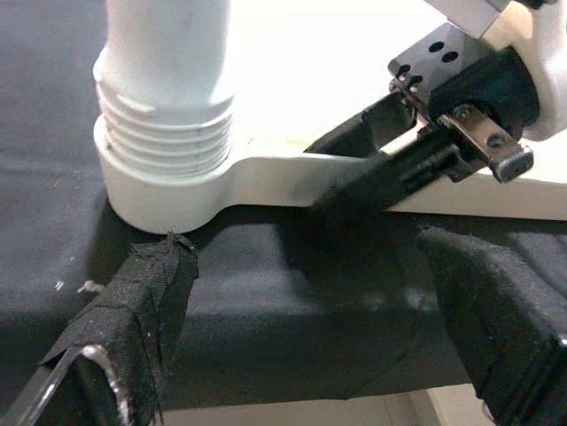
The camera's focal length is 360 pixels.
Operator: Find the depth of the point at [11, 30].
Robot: About 20.8 centimeters from the camera.
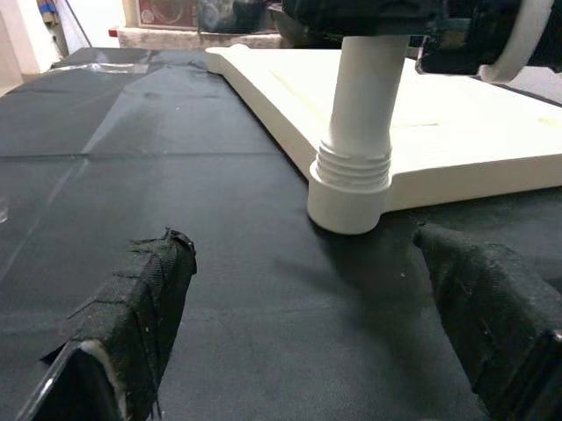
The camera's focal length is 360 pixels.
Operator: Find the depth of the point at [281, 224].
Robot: About 25.0 centimeters from the camera.
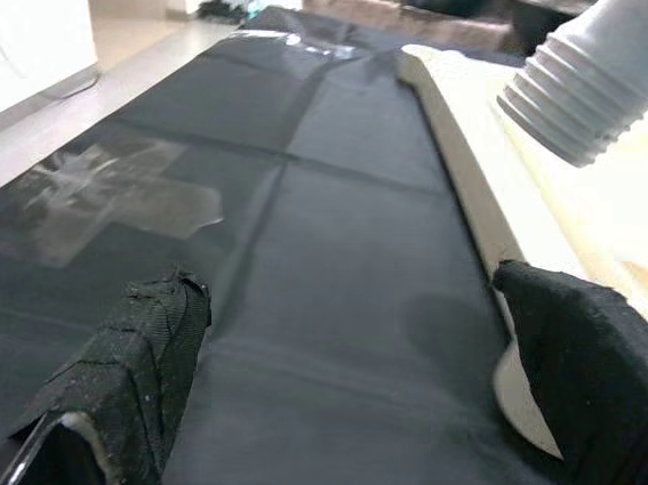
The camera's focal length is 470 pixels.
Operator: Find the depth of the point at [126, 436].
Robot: About 6.4 centimeters from the camera.
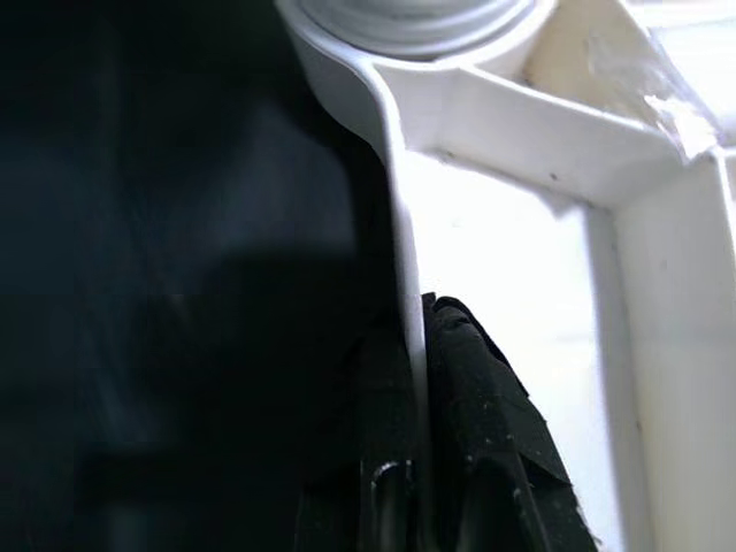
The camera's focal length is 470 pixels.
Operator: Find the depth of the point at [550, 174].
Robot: About 12.8 centimeters from the camera.
